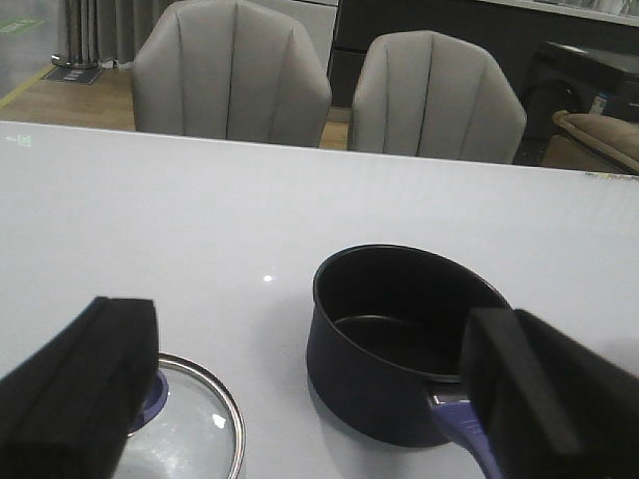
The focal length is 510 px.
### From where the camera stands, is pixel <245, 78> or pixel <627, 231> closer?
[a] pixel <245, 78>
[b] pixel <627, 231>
b

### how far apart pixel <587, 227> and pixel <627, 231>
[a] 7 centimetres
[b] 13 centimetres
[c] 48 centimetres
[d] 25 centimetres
a

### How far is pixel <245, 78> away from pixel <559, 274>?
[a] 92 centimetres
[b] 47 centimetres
a

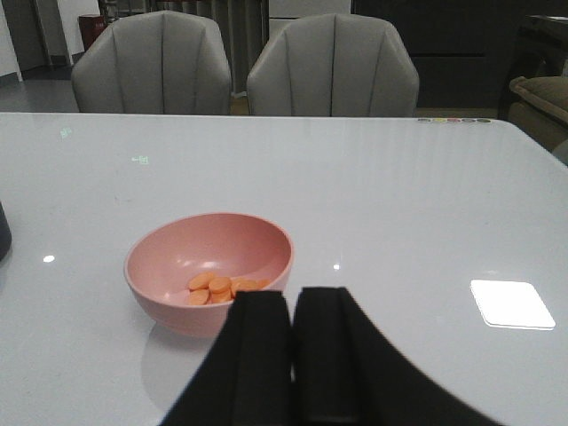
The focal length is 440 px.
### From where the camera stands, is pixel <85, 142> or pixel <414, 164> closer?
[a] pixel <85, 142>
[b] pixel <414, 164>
b

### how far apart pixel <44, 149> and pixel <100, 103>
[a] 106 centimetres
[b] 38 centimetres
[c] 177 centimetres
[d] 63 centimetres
d

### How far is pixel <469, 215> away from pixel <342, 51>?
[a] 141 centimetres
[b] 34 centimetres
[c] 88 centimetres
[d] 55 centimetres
c

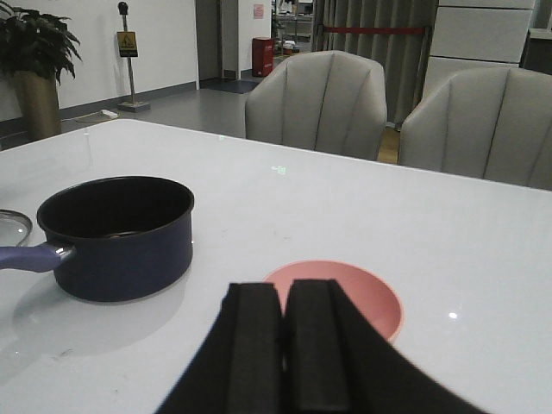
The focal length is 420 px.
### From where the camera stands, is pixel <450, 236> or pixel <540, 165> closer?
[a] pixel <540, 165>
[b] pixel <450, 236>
b

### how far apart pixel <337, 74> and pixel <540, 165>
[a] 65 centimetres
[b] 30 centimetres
a

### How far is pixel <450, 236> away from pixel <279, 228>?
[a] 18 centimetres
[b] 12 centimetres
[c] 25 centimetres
c

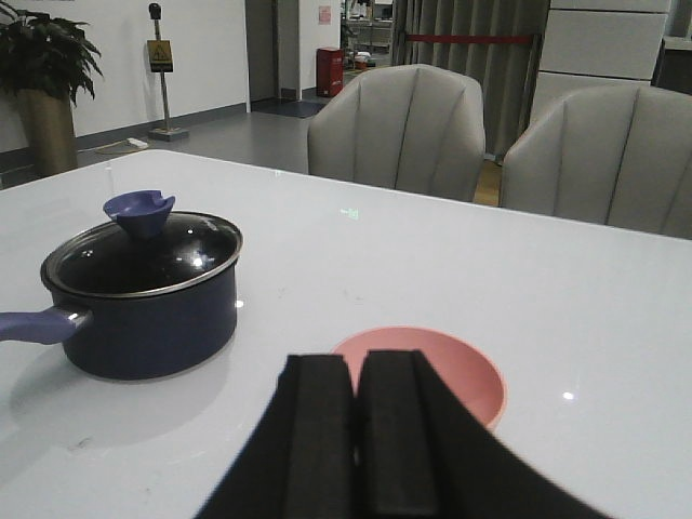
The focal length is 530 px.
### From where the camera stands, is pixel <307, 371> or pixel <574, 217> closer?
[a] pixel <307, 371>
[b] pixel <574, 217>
a

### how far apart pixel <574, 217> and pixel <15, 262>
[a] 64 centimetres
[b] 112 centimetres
b

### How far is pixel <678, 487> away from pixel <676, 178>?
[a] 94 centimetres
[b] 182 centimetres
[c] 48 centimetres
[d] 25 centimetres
a

